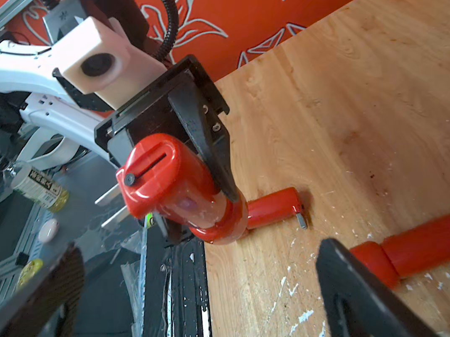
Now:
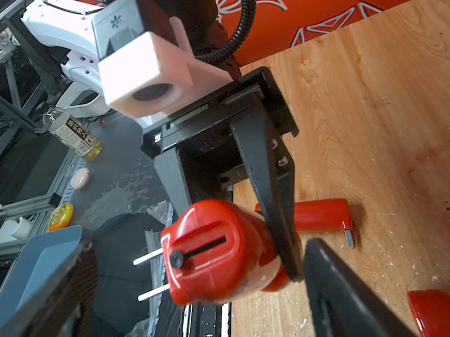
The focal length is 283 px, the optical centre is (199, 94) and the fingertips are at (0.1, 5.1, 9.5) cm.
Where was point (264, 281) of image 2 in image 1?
[212, 216]
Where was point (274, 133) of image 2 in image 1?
[205, 103]
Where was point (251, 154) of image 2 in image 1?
[187, 117]
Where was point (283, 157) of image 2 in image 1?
[216, 123]
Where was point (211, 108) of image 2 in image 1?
[153, 92]
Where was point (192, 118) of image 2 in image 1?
[137, 103]
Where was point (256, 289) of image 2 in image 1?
[203, 221]
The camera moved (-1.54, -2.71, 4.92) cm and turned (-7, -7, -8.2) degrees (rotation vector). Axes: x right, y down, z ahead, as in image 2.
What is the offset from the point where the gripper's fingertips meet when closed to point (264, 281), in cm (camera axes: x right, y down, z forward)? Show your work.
Match in image 1: (212, 216)
Lens distortion: small
With the camera's turn undone = (212, 216) rotated by (7, 7, 8.2) degrees = (231, 181)
Parallax in y = 181 - 281 = -100 px
Pixels from centre = 181 - 94 = 87 px
Depth = (focal length × move down - pixels from centre × move ahead) / parallax = (283 × (-2.71) - 87 × 4.92) / (-100) = (-766.93 - 428.04) / (-100) = -1194.97 / (-100) = 11.9 cm
Right of the camera ≈ 2.8 cm
Down from the camera ≈ 7.3 cm
From the fingertips = (right, down, depth) - fingertips = (2.8, 7.3, 11.9) - (0.1, 5.1, 9.5) = (2.7, 2.2, 2.4) cm
Between the fingers? no
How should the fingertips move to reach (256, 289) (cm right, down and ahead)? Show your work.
Match in image 1: (203, 221)
Lens distortion: small
With the camera's turn undone = (203, 221) rotated by (7, 7, 8.2) degrees = (222, 184)
Parallax in y = 184 - 289 = -105 px
Pixels from centre = 184 - 94 = 90 px
Depth = (focal length × move down - pixels from centre × move ahead) / parallax = (283 × (-2.71) - 90 × 4.92) / (-105) = (-766.93 - 442.8) / (-105) = -1209.73 / (-105) = 11.5 cm
Right of the camera ≈ 2.3 cm
Down from the camera ≈ 7.4 cm
From the fingertips = (right, down, depth) - fingertips = (2.3, 7.4, 11.5) - (0.1, 5.1, 9.5) = (2.2, 2.3, 2.0) cm
Between the fingers? no
